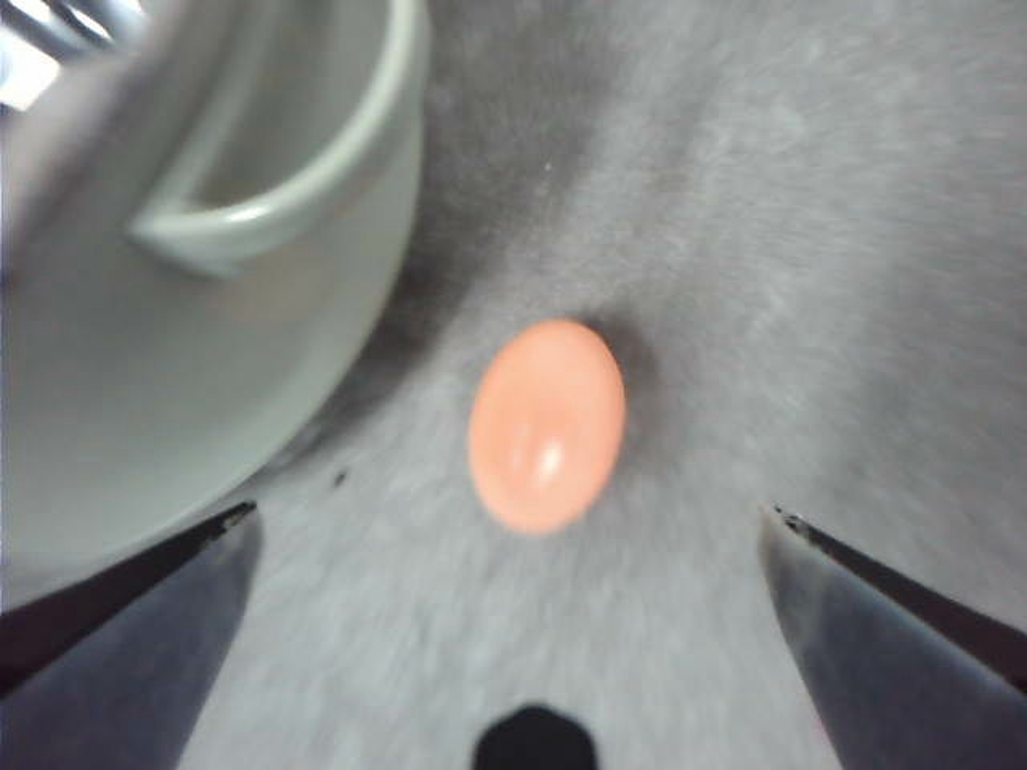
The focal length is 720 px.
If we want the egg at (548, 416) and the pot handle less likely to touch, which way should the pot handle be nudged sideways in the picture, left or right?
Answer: Left
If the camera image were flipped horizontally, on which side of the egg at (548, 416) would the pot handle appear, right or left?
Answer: Right
